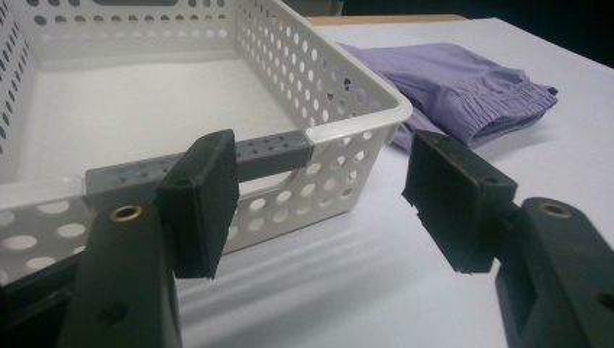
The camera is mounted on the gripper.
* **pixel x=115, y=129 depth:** 24.3 cm
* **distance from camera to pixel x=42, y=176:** 20.4 cm
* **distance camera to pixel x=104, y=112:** 25.7 cm
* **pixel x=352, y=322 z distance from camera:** 16.1 cm
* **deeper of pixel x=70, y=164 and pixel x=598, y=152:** pixel x=598, y=152
